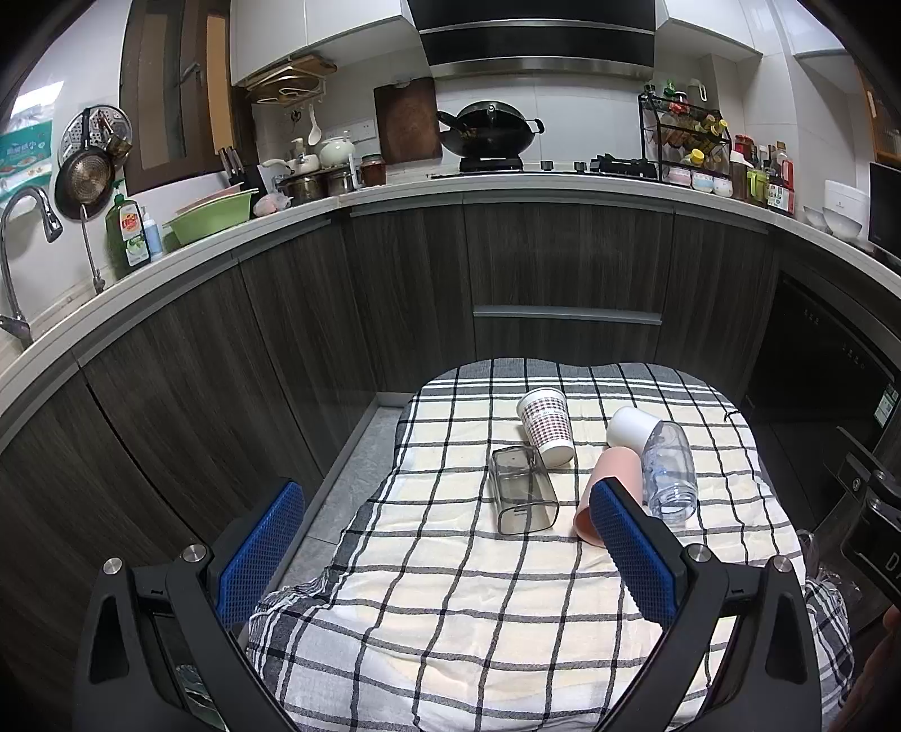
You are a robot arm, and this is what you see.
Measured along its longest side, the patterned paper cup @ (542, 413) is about 11.0 cm.
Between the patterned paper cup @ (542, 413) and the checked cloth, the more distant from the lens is the patterned paper cup.
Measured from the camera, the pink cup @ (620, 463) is 35.1 cm away.
